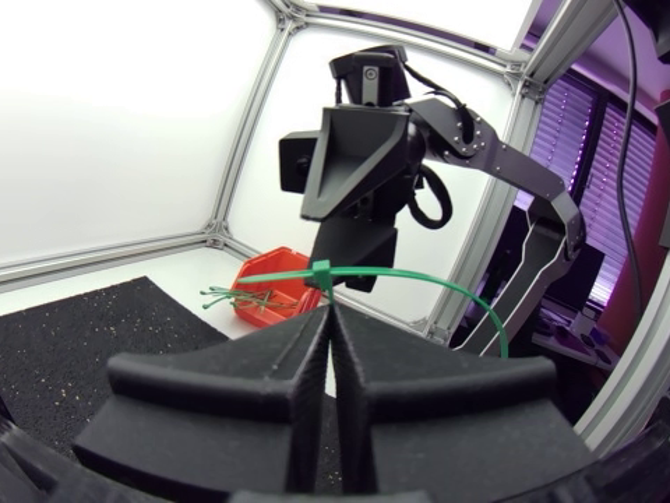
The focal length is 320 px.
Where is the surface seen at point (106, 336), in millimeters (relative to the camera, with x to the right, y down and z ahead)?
(-361, 142, 397)

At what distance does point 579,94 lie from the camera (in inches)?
71.66

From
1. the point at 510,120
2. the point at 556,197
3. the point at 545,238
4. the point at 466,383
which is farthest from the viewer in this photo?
the point at 510,120

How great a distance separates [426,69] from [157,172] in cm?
74.2

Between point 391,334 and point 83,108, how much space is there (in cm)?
64.2

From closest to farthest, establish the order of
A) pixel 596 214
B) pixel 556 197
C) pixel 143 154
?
pixel 556 197 < pixel 143 154 < pixel 596 214

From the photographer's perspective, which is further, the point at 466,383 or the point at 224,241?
the point at 224,241

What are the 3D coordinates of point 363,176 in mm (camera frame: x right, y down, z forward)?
(15, -39, 160)

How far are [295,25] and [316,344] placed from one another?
3.256 ft

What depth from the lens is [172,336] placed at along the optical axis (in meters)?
0.481

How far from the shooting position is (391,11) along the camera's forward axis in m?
0.614

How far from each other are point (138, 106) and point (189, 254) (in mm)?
432

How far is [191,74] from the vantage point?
61.4 centimetres

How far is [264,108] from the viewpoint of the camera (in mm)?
873

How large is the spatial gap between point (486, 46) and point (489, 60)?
2.28 inches

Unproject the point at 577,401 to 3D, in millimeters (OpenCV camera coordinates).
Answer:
(1228, 794, 1127)

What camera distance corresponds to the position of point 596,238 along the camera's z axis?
6.455 feet

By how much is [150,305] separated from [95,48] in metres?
0.498

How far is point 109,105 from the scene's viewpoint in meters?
0.455

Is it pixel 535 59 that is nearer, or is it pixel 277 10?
pixel 535 59

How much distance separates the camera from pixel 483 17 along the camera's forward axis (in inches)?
19.17

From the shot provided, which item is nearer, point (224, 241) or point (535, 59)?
point (535, 59)

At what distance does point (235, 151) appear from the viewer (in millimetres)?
887
